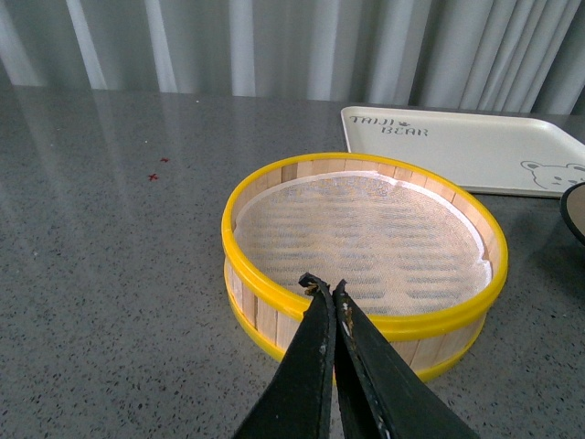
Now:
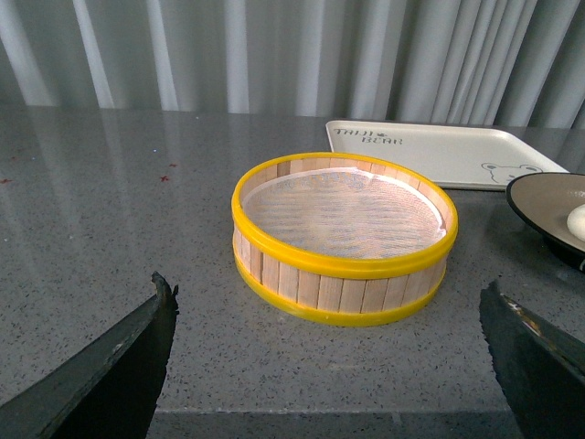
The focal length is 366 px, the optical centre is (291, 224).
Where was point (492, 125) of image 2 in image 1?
[530, 113]
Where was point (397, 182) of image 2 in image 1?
[426, 192]
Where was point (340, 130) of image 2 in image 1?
[357, 118]
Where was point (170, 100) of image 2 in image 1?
[168, 81]
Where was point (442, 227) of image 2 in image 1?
[485, 257]
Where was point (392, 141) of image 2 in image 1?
[416, 132]
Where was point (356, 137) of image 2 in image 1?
[375, 127]
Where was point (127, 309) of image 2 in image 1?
[89, 358]
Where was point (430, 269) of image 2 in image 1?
[473, 323]
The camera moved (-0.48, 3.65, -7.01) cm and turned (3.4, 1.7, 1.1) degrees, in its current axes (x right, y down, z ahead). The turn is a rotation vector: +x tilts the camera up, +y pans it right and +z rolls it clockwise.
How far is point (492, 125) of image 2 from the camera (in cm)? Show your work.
In image 1: (530, 113)
Lens distortion: small
Without the rotation = (530, 113) rotated by (-3.4, -1.7, -1.1) degrees = (509, 134)
Parallax in x = 509 - 492 = 17 px
Pixels from centre = 509 - 291 = 218 px
Depth = (focal length × move right - pixels from centre × move ahead) / parallax = (366 × (-0.48) - 218 × (-7.01)) / 17 = (-175.68 - (-1528.18)) / 17 = 1352.5 / 17 = 79.6 cm
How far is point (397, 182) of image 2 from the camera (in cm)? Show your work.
In image 1: (426, 192)
Lens distortion: small
Without the rotation = (426, 192) rotated by (-3.4, -1.7, -1.1) degrees = (413, 212)
Parallax in y = 212 - 182 = 30 px
Pixels from centre = 212 - 224 = -12 px
Depth = (focal length × move down - pixels from centre × move ahead) / parallax = (366 × 3.65 - (-12) × (-7.01)) / 30 = (1335.9 - 84.12) / 30 = 1251.78 / 30 = 41.7 cm
